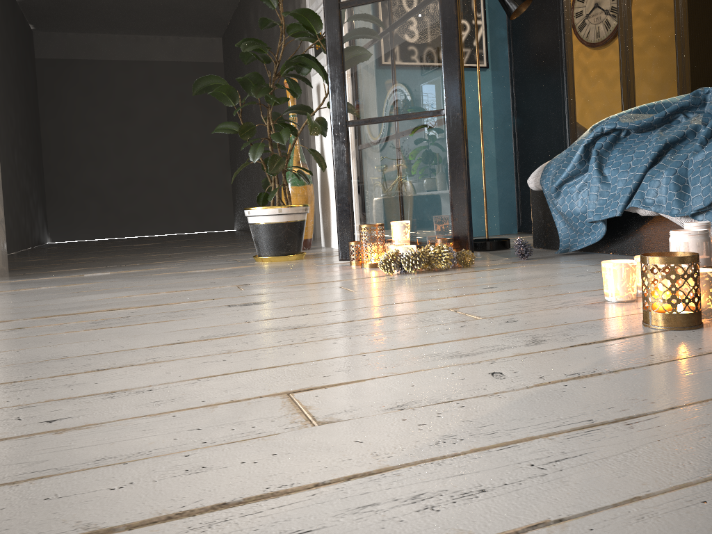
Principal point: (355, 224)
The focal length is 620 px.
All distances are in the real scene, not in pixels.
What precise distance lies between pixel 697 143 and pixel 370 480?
6.36 feet

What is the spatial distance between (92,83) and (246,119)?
8.71 feet

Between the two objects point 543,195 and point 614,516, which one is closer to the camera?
point 614,516

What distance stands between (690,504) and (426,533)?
0.75 feet

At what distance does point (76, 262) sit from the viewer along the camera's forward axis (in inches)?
164

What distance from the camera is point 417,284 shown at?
2.02m

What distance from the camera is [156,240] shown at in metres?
7.45

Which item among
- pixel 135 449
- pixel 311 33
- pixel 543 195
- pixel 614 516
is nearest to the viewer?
pixel 614 516

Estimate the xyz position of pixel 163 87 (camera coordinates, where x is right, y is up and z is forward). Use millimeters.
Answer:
(-2916, 2070, 9297)

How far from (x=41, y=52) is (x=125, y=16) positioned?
4.85 feet

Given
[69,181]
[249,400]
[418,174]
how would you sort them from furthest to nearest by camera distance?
1. [69,181]
2. [418,174]
3. [249,400]

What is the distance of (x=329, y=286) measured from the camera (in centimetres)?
214

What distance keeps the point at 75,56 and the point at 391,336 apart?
29.8 feet

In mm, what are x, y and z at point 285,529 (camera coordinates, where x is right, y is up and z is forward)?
(-61, -262, 529)

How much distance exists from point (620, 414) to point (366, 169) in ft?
7.23

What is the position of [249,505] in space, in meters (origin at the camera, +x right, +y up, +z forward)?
(-0.10, -0.26, 0.58)

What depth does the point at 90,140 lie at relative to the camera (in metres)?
8.96

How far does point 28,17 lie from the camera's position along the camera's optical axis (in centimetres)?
808

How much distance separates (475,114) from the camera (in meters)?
4.28

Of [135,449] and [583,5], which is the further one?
[583,5]

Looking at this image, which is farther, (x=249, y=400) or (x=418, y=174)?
(x=418, y=174)

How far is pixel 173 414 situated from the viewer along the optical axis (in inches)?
33.4

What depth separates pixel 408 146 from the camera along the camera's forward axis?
279 cm
